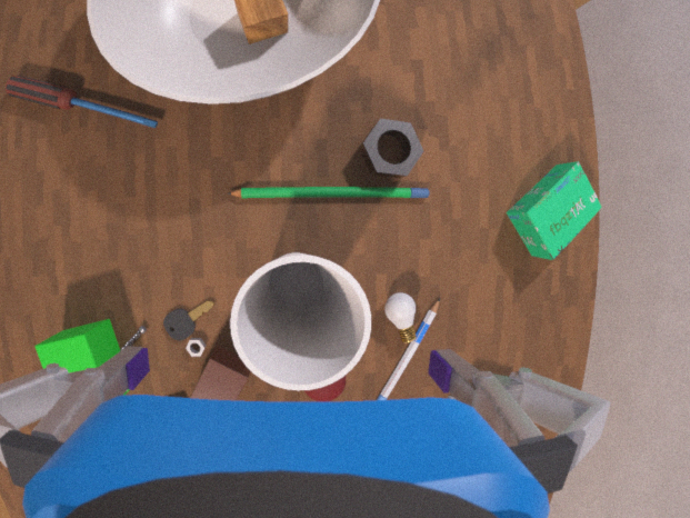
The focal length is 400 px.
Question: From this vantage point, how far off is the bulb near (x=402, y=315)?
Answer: 28.3cm.

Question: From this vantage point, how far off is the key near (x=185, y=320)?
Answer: 28.0cm.

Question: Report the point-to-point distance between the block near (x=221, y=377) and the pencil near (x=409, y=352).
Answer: 14.4cm.

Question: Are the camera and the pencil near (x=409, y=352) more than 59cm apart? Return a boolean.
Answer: False

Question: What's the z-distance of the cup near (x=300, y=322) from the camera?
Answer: 26.6cm.

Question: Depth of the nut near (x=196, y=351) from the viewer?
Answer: 28.4cm.

